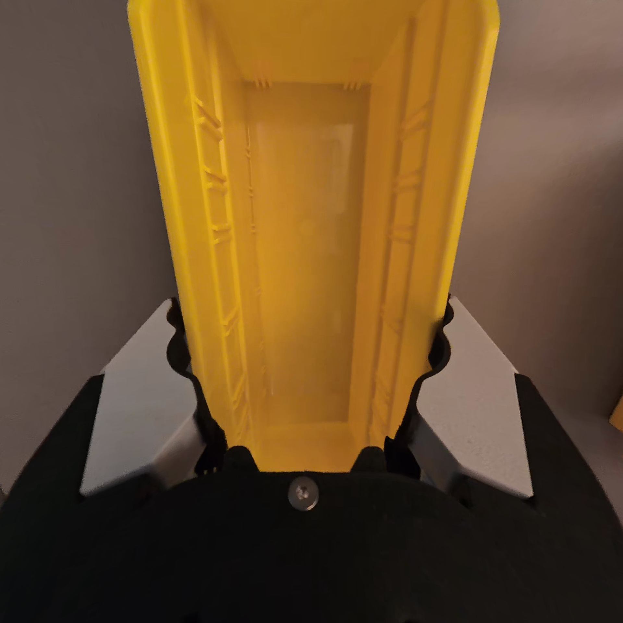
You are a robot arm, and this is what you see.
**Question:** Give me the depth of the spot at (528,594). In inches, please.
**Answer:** The depth is 1.5 inches.

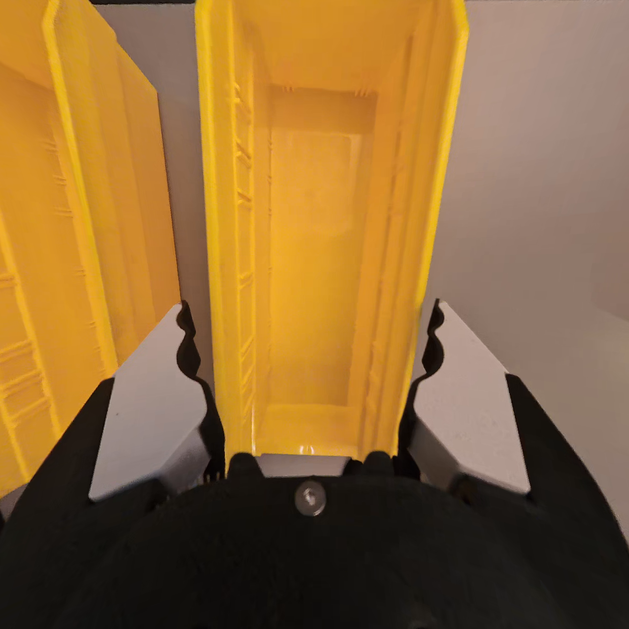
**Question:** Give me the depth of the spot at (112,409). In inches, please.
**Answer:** The depth is 2.8 inches.

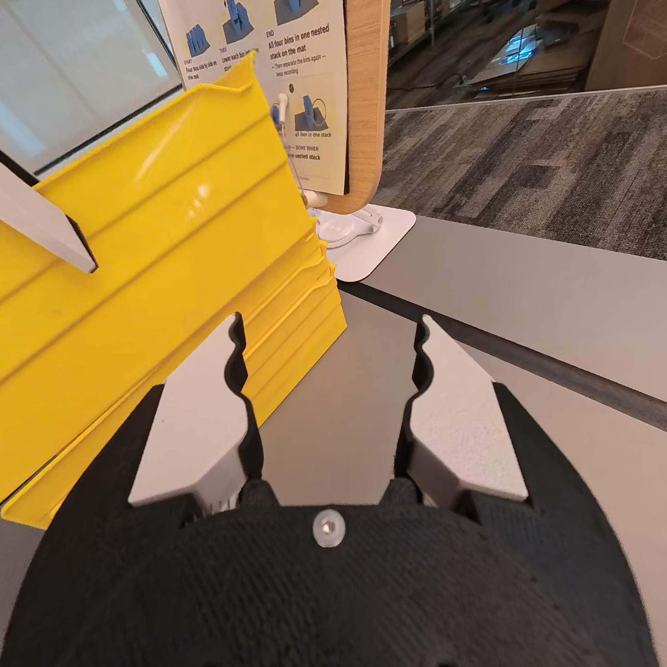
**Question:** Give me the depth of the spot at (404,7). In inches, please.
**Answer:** The depth is 119.2 inches.

